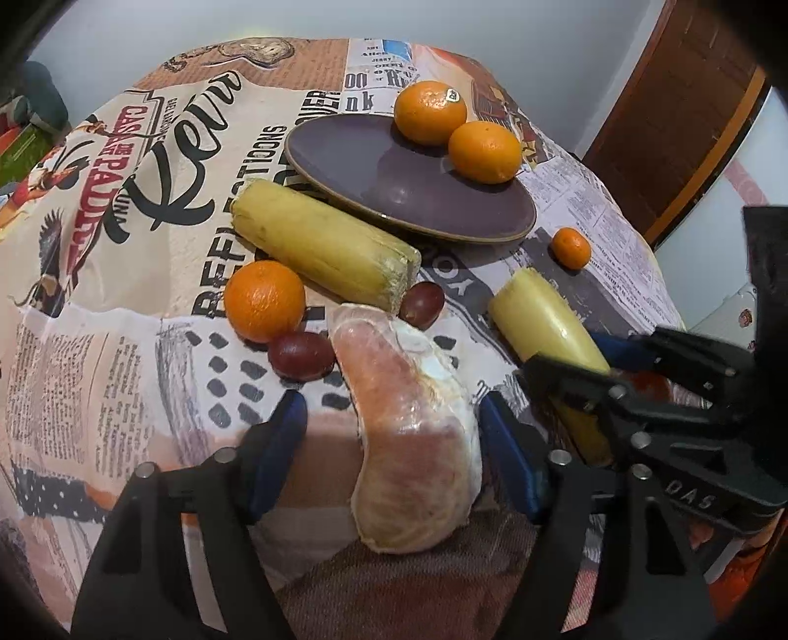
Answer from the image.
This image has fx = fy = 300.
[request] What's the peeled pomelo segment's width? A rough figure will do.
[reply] About 43 mm across.
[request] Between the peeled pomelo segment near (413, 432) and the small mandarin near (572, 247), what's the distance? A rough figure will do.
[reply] approx 185 mm
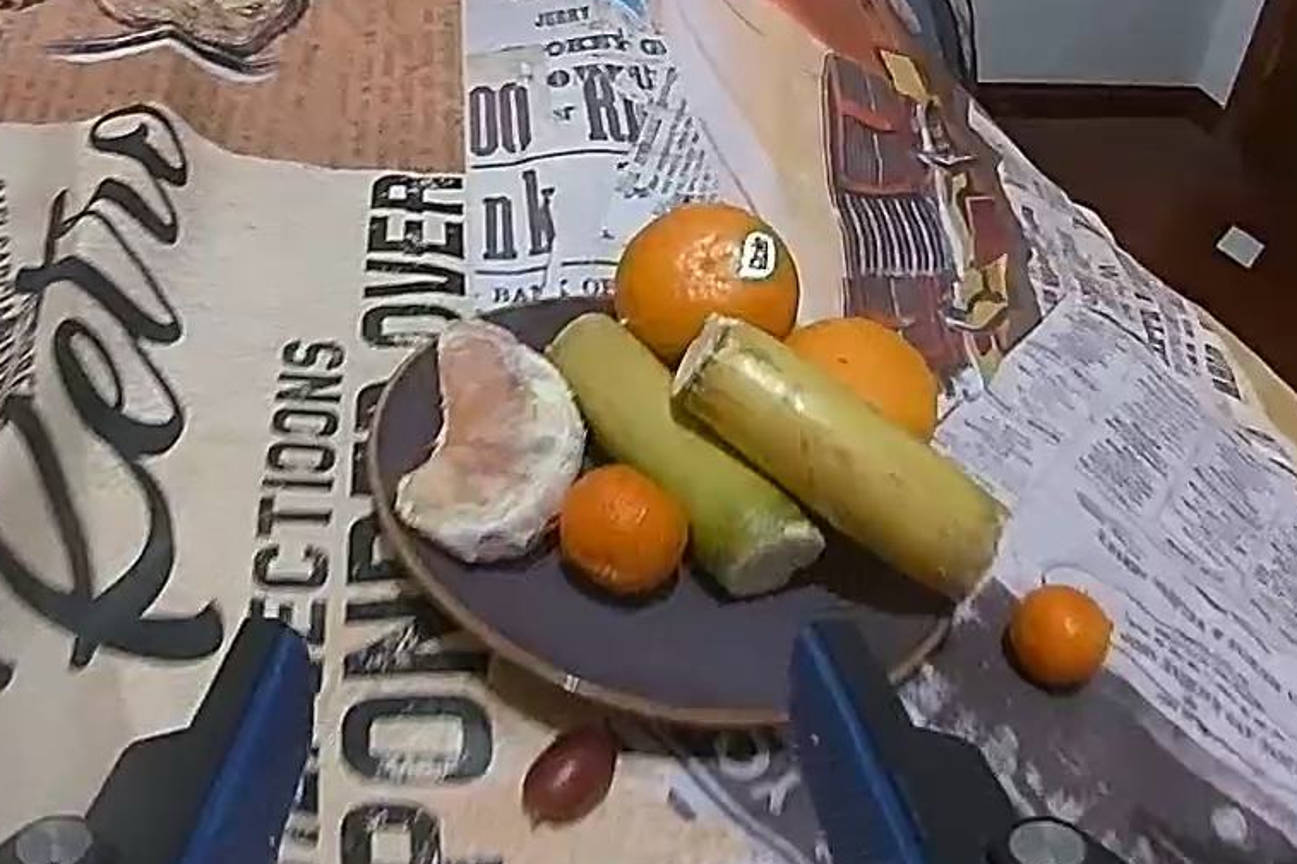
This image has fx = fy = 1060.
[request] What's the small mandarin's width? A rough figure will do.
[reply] About 40 mm across.
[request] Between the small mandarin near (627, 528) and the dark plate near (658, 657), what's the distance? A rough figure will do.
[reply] approx 37 mm
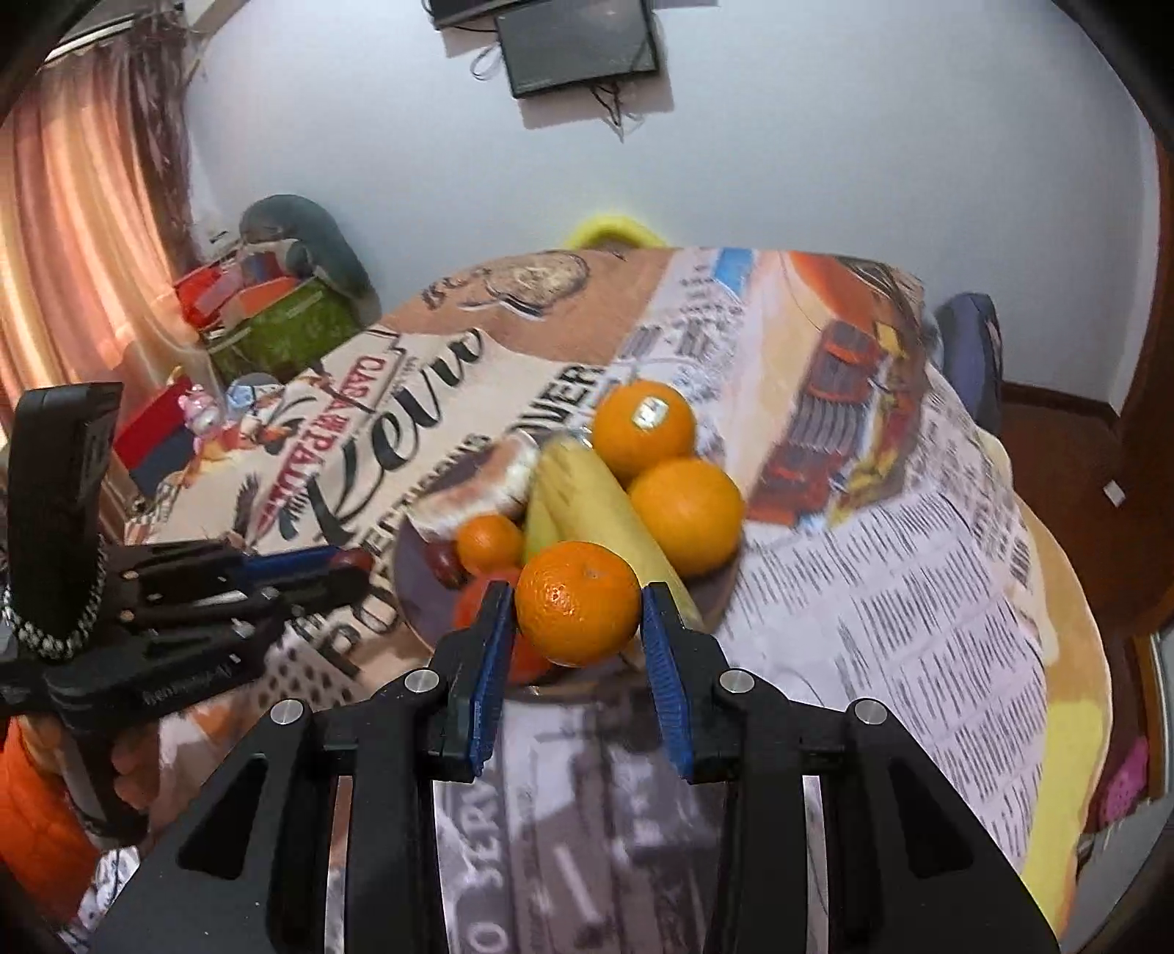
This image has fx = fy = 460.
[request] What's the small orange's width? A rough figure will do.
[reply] About 33 mm across.
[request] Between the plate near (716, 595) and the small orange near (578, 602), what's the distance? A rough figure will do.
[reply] approx 125 mm
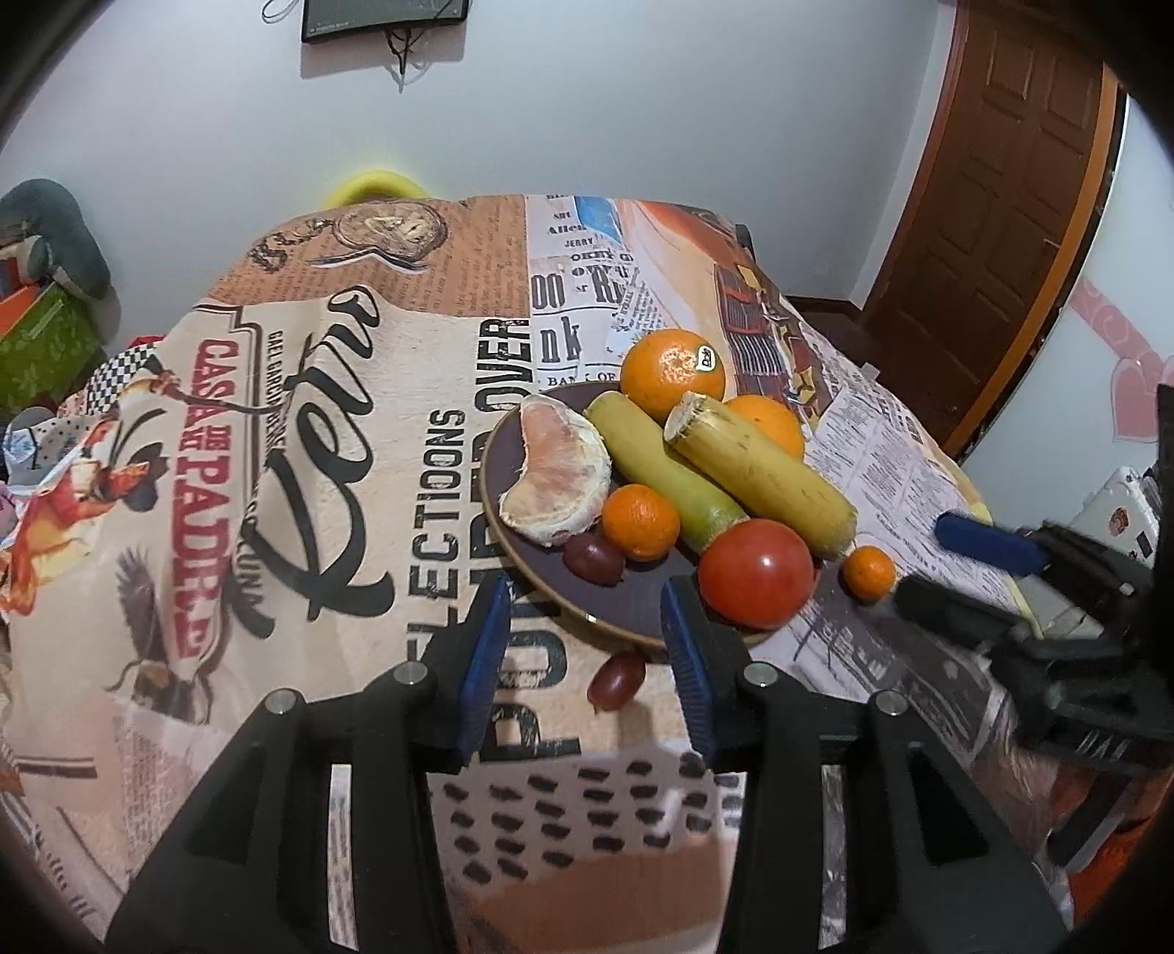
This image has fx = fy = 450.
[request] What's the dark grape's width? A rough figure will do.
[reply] About 20 mm across.
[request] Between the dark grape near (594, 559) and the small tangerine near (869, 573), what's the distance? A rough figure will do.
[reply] approx 162 mm
